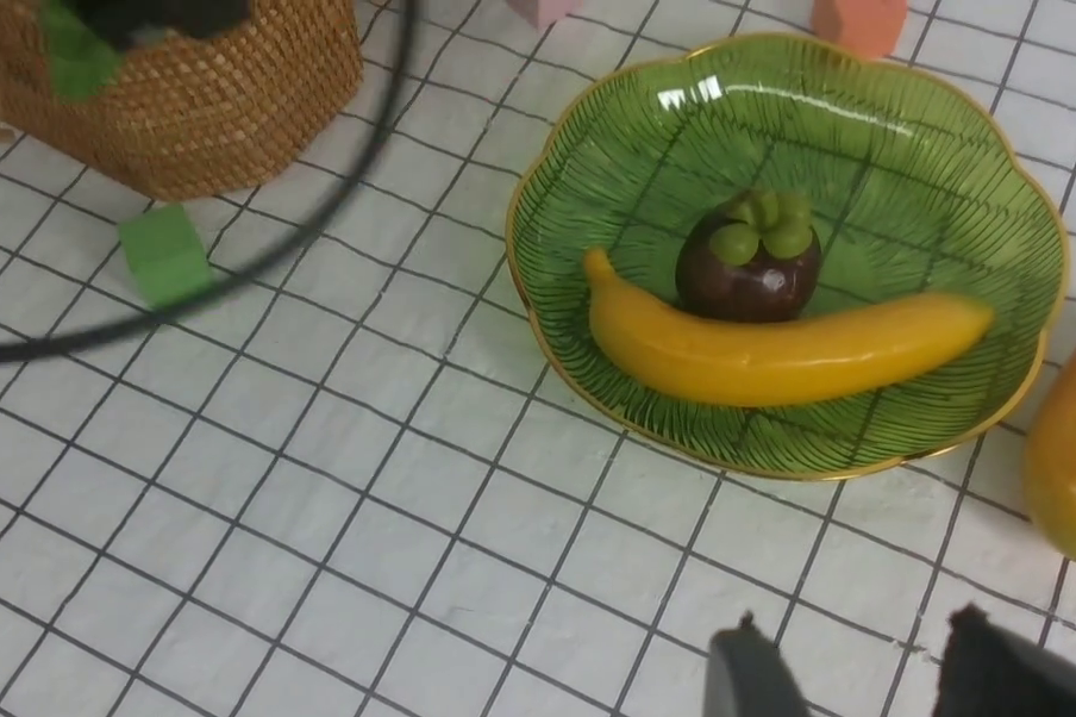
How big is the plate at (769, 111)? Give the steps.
Real size: about 24.5 cm
Opposite edges: (521, 181), (1046, 335)
Apparent size = sqrt((1046 - 521)^2 + (335 - 181)^2) = 547 px
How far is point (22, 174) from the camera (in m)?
0.607
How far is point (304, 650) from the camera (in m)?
0.472
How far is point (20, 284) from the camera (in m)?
0.573
